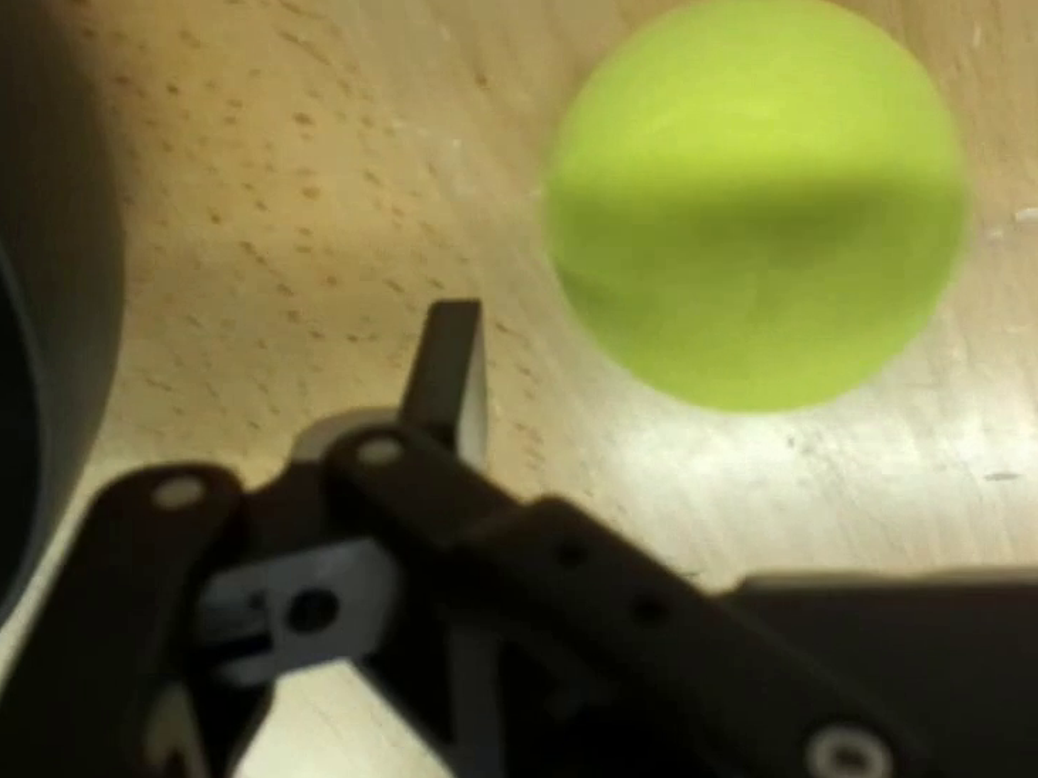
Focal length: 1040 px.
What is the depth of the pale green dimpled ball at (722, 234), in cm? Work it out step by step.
Real span ≈ 5.8 cm
Opposite edges: (607, 350), (906, 51)
Apparent span = √((906 - 607)² + (350 - 51)²) = 423 px
Depth = focal length × real span / apparent span = 1040 × 5.8 / 423 = 14.3 cm
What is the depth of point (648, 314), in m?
0.142
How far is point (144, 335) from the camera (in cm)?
20.7
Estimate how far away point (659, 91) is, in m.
0.133
